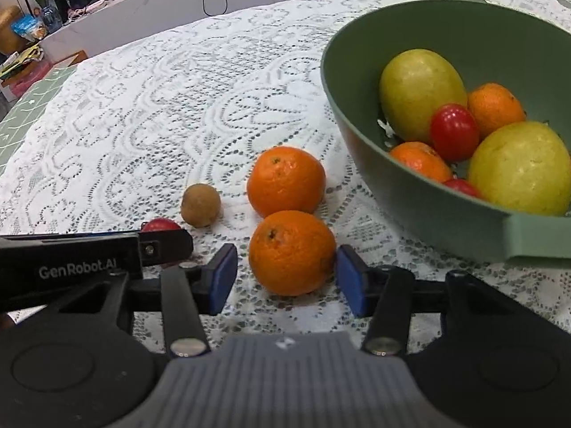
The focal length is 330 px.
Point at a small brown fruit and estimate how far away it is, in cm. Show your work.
Location: (200, 205)
Endpoints: (200, 183), (200, 227)
Size in pixels = 227 - 183 = 44 px
Real size ~ 2.8 cm
Distance from the camera = focal length * real size / size in pixels = 330 * 2.8 / 44 = 21.0 cm
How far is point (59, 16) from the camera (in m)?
1.61
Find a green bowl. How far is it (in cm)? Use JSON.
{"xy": [461, 211], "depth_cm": 10.2}
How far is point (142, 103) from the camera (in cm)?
34.7
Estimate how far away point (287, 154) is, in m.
0.19
